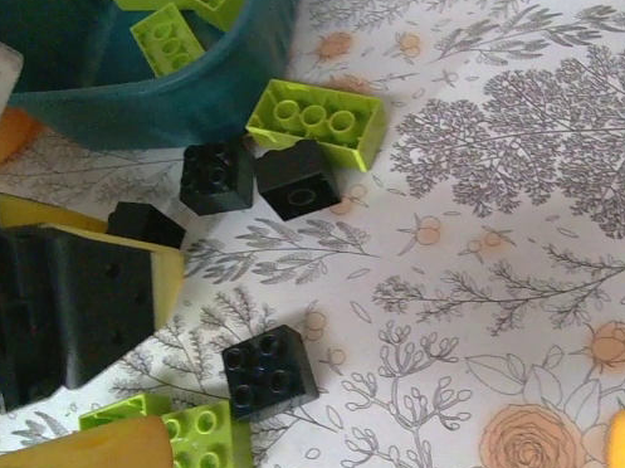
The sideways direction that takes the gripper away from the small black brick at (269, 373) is right.
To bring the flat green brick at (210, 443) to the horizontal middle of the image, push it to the right.
